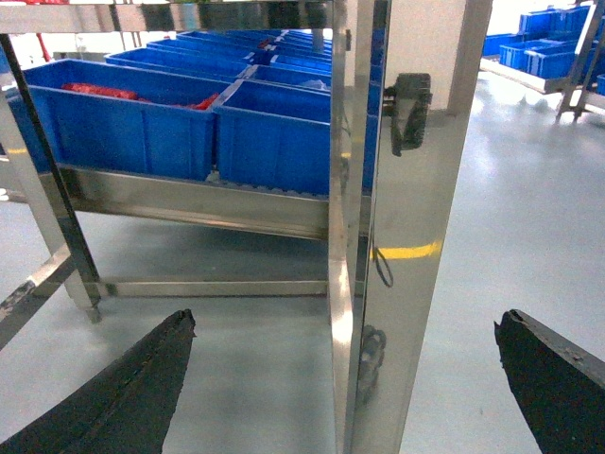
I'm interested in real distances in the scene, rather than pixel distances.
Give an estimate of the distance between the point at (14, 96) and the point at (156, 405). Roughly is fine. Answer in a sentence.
The distance separating the point at (14, 96) and the point at (156, 405) is roughly 80 cm.
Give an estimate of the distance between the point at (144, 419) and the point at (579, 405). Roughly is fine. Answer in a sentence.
The distance separating the point at (144, 419) and the point at (579, 405) is roughly 9 cm.
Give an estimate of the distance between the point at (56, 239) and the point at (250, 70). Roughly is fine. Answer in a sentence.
The distance separating the point at (56, 239) and the point at (250, 70) is roughly 89 cm.
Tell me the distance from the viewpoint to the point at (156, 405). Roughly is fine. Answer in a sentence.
The point at (156, 405) is at a depth of 8 cm.
